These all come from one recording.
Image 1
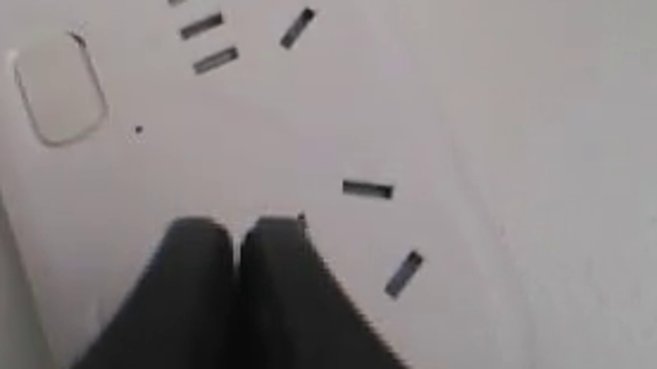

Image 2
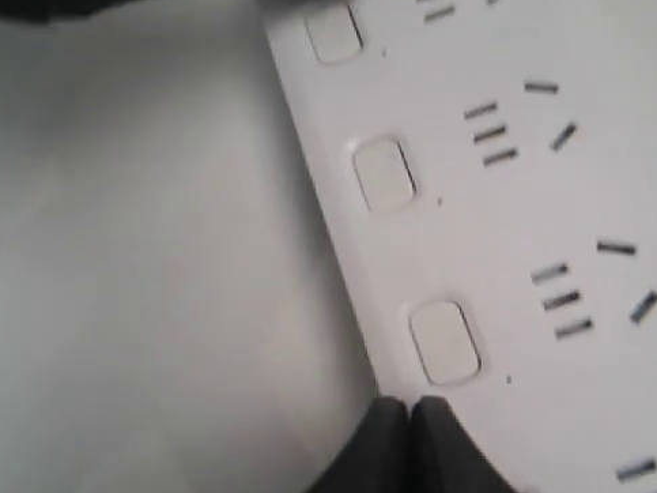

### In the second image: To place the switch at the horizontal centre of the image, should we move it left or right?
left

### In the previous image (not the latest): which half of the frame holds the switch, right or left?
left

